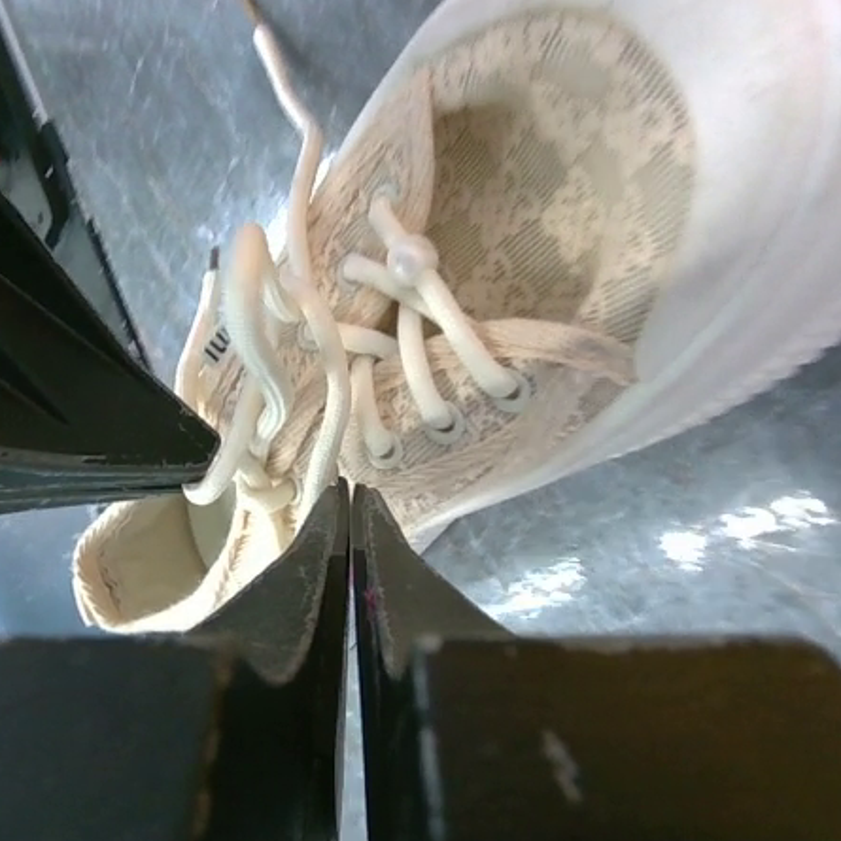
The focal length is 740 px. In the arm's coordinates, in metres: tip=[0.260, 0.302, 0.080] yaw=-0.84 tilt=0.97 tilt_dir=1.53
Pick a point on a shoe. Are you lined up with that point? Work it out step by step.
Shoe: at (639, 174)
Going straight down, the gripper lands at: (396, 489)
Offset right in the picture ≈ 0.045 m
Offset up in the picture ≈ 0.063 m
Picture right, in the arm's axes = (cos(yaw), sin(yaw)) = (cos(-0.84), sin(-0.84)) = (0.667, -0.745)
Picture up, in the arm's axes = (-sin(yaw), cos(yaw)) = (0.745, 0.667)
Move = offset right × picture right + offset up × picture up = 0.045 × (0.667, -0.745) + 0.063 × (0.745, 0.667) = (0.077, 0.008) m
Target = tip + move = (0.260, 0.302) + (0.077, 0.008) = (0.337, 0.310) m
Length of the move = √(0.077² + 0.008²) = 0.077 m
Lined up (within 0.02 m)? 0.077 ≥ 0.02, so no
